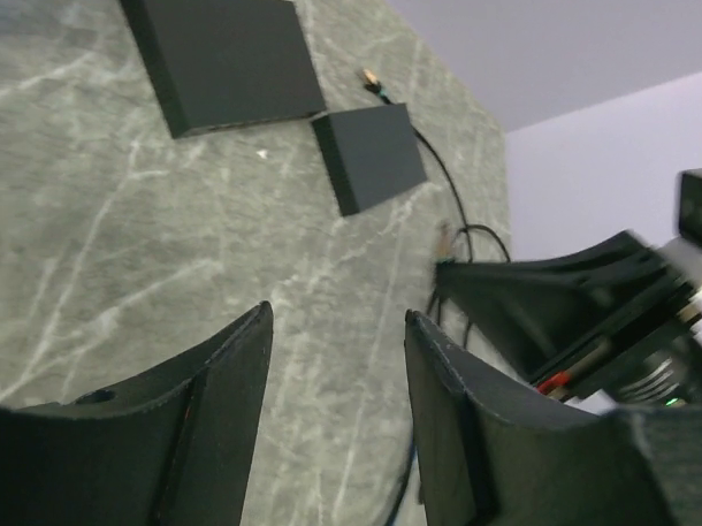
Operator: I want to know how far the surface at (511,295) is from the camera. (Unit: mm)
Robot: 252 millimeters
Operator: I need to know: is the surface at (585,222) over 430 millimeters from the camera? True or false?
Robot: true
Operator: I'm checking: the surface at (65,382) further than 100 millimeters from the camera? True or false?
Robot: true
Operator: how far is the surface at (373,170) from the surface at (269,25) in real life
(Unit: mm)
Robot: 166 millimeters
